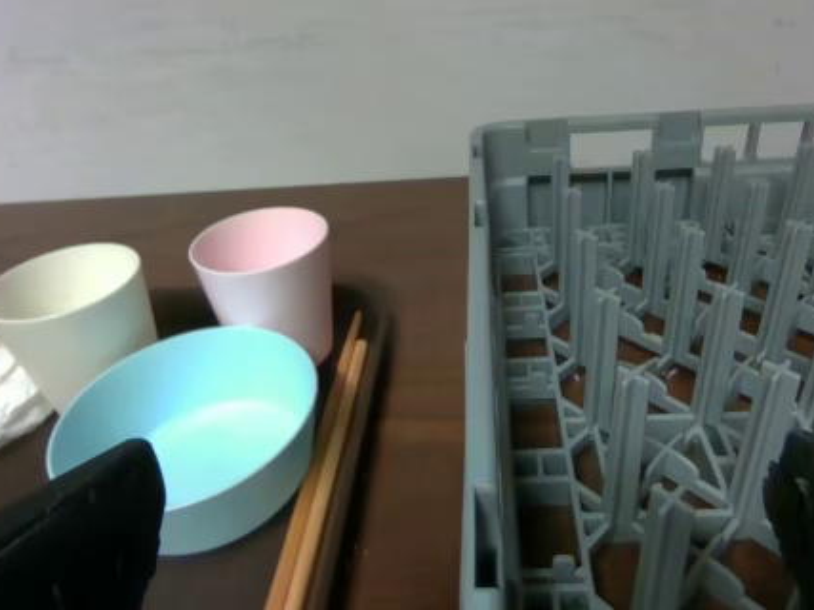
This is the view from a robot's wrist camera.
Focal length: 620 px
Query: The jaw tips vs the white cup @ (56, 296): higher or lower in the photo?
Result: Lower
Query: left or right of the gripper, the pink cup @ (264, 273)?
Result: Left
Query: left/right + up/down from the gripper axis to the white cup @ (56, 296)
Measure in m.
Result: 0.225 m left, 0.088 m down
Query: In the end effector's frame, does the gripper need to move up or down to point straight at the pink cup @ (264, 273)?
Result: Down
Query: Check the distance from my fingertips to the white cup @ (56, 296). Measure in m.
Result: 0.335 m
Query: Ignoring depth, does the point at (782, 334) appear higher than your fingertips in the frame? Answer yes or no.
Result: Yes
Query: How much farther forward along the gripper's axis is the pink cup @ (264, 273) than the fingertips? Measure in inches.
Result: 8.5 in
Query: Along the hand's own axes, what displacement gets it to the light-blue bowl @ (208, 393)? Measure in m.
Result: 0.135 m left, 0.132 m down, 0.203 m forward
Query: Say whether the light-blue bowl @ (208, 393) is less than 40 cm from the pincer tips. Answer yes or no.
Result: Yes
